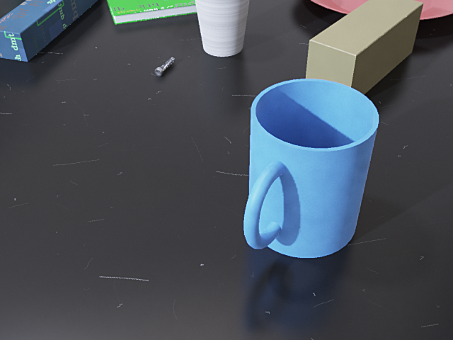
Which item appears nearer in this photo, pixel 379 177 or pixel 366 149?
pixel 366 149

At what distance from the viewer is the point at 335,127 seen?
1.338 feet

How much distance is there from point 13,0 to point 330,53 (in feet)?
1.60

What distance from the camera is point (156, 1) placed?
717 millimetres

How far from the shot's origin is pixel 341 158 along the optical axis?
33.4 cm

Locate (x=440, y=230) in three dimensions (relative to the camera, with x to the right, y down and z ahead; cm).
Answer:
(16.7, 4.7, 41.3)

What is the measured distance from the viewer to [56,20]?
661 mm

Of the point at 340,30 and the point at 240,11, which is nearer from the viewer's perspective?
the point at 340,30

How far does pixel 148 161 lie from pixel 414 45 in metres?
0.37

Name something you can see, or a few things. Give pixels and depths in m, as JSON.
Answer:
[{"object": "bolt", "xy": [164, 66], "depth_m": 0.596}]

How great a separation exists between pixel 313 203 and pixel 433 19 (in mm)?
456

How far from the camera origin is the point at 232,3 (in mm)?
577

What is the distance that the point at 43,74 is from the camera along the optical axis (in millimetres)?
599

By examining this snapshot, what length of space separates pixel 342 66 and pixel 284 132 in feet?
0.45

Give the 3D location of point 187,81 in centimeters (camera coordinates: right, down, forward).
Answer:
(-4.3, -9.7, 58.4)

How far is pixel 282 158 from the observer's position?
1.117 ft

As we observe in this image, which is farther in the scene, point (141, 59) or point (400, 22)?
point (141, 59)

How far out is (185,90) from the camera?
0.57 m
